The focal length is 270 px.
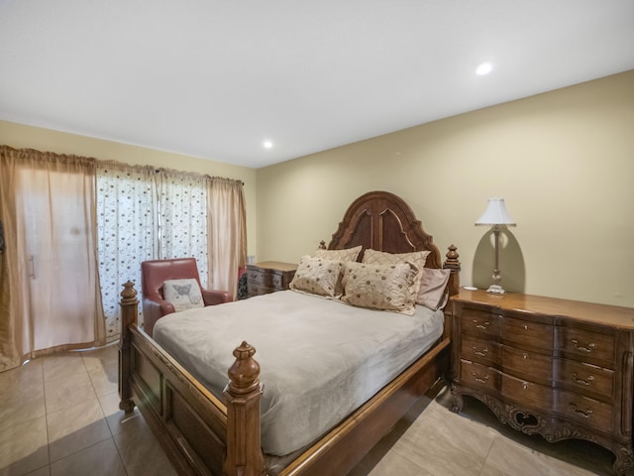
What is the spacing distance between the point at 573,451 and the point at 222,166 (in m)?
4.75

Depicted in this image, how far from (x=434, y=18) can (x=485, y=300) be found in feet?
6.06

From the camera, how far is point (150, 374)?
176cm

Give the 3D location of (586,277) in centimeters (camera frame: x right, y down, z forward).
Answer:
(202, 29, 202)

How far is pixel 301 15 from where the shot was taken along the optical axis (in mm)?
1408

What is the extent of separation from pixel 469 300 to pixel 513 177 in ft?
3.81

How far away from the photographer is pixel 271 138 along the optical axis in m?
3.23

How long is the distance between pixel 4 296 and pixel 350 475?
11.4 feet

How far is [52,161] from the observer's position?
9.44 feet

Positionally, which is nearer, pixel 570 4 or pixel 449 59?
pixel 570 4

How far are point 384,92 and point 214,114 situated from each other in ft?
5.17

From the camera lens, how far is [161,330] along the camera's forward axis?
190cm

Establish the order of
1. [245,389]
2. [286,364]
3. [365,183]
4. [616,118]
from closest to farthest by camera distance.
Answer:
1. [245,389]
2. [286,364]
3. [616,118]
4. [365,183]

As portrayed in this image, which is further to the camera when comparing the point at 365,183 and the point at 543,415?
the point at 365,183

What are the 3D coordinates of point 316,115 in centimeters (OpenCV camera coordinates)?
(0, -118, 262)

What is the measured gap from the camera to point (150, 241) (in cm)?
355

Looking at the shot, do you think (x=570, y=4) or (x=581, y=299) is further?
(x=581, y=299)

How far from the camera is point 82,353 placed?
2975mm

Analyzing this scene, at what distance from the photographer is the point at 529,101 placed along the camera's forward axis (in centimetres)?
223

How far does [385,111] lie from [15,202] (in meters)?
3.73

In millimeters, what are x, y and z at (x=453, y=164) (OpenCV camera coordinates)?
(1324, -717, 2631)

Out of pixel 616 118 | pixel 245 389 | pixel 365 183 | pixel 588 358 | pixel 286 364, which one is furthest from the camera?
pixel 365 183

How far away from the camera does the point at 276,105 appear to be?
241cm
